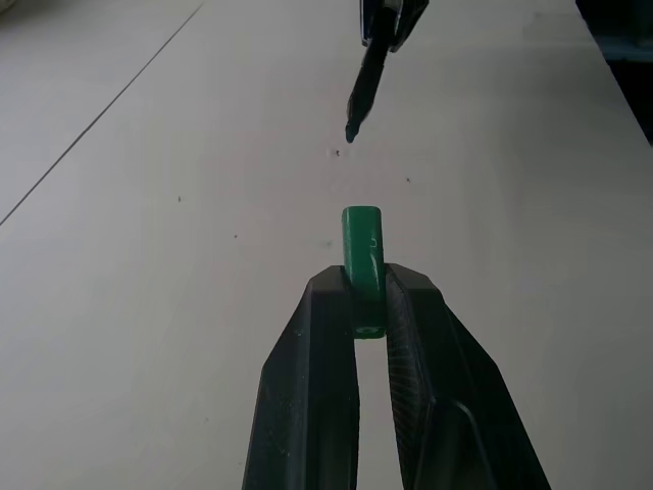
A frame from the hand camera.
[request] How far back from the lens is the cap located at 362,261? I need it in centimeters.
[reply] The cap located at 362,261 is at a depth of 9.7 cm.
